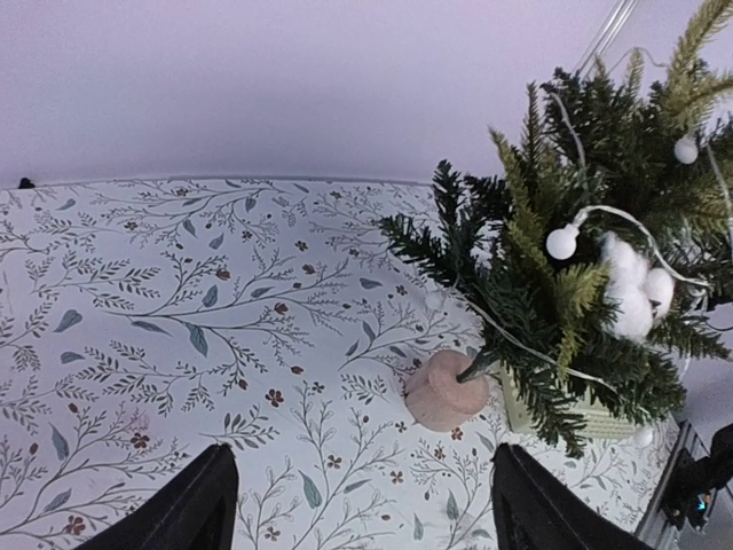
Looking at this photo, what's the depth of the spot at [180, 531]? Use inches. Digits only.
2.4
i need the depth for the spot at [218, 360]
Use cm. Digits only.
33.8
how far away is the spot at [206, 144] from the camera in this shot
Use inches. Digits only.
19.5
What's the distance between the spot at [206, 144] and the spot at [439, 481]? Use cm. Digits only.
50.4
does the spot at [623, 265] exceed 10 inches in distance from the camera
No.
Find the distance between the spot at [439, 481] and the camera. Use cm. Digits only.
34.0
